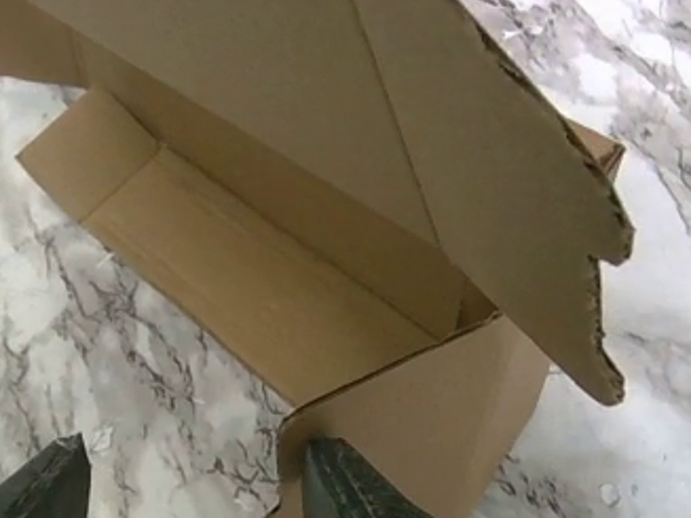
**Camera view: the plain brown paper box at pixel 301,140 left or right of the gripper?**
Right.

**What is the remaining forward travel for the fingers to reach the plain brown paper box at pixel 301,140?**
0.055 meters.

